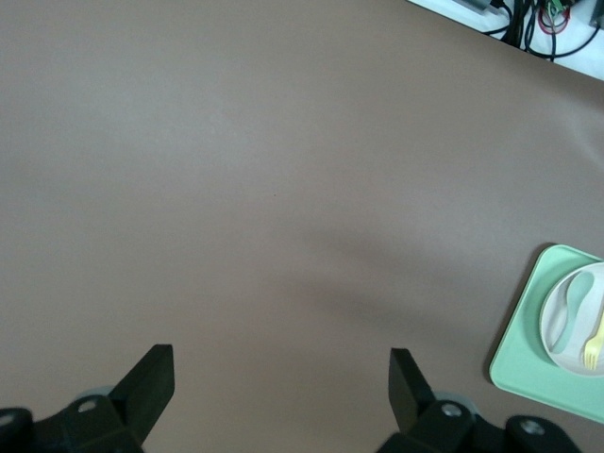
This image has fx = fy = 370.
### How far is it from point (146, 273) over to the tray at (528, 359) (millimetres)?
They're about 656 mm apart.

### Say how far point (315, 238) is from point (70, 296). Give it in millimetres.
About 399 mm apart.

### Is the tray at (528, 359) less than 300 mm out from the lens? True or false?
false

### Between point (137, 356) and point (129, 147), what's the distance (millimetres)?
It's about 332 mm.

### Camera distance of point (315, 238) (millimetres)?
Its depth is about 585 mm.

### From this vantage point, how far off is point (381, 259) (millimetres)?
595 mm.

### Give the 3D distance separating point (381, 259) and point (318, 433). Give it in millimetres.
Straight line: 319 mm.

